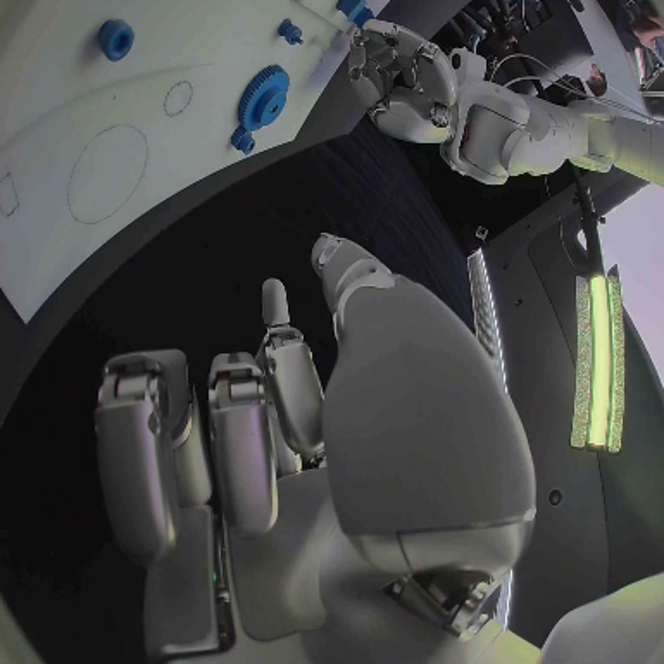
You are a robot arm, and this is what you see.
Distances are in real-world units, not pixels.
The vector from pixel (223, 176) to pixel (307, 107) has a length of 154 mm.
The distance separating pixel (476, 318) and pixel (259, 121) is roughly 2616 mm.
Pixel (259, 121) is at a depth of 194 mm.
